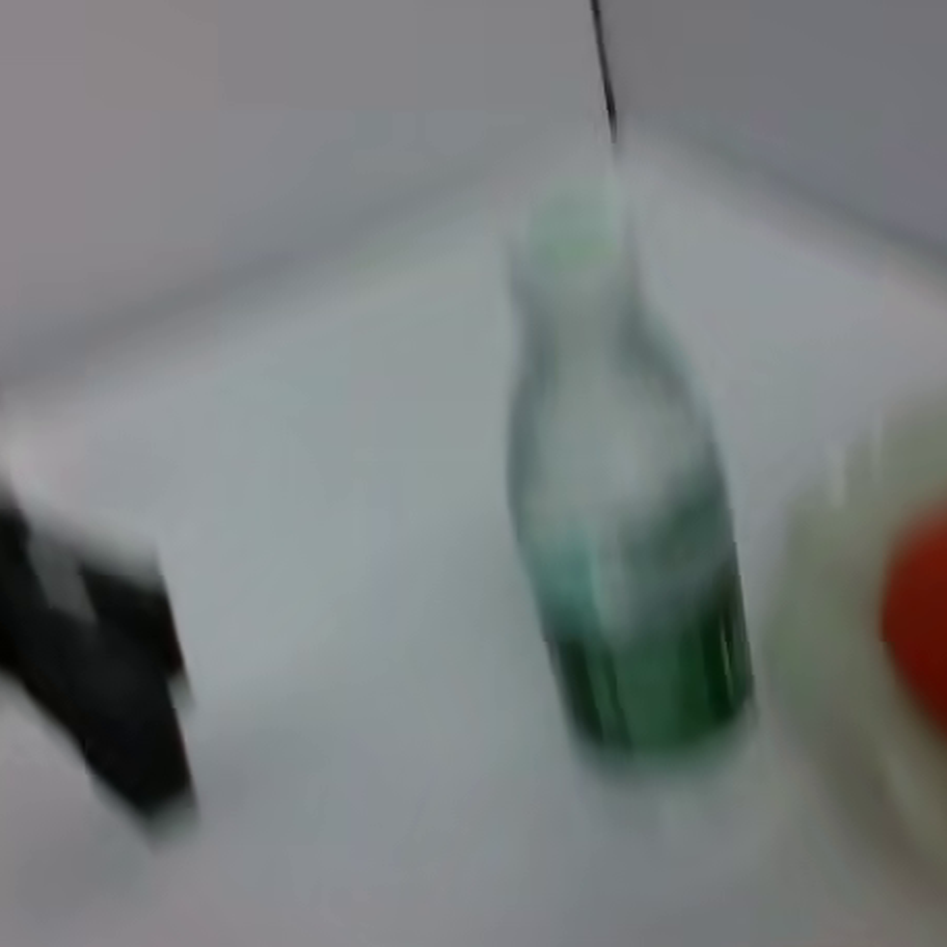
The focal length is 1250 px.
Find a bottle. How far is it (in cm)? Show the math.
Location: (632, 538)
Endpoints: (507, 488), (717, 446)
Size in the image = √((717 − 507)² + (488 − 446)²) = 214 px
Actual size ≈ 5.6 cm
Distance from the camera = focal length × actual size ÷ size in the image = 1250 × 5.6 ÷ 214 = 32.7 cm
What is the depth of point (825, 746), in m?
0.398
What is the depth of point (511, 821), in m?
0.404
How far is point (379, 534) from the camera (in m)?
0.537
